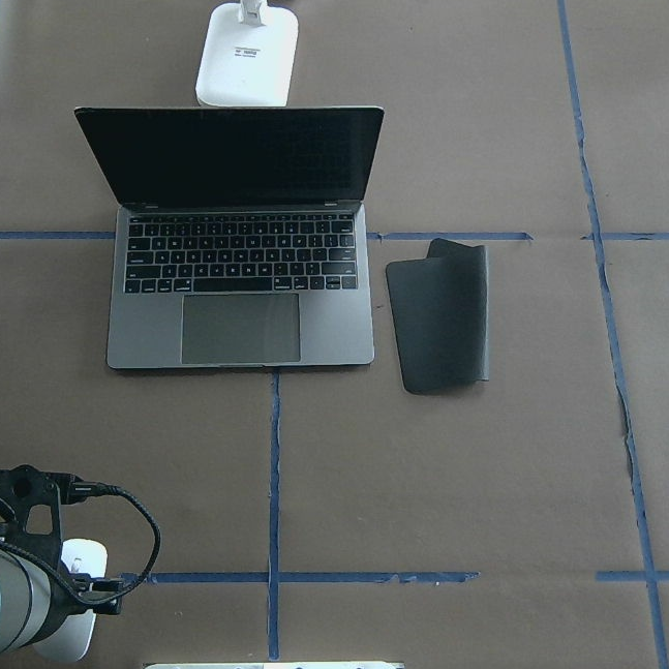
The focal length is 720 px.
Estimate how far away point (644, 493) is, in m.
0.790
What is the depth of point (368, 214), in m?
0.902
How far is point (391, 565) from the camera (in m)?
0.762
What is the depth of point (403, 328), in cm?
85.6
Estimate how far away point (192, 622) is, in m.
0.737
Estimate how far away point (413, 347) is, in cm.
84.7
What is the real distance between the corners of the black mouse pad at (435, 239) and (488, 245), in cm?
6.4
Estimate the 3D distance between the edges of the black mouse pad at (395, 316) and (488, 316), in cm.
10.8
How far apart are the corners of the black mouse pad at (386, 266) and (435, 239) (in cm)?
7.2
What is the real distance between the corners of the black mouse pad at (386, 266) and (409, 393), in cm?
16.2
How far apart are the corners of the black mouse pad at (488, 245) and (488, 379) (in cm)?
16.9
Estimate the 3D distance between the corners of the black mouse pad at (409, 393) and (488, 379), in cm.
9.1
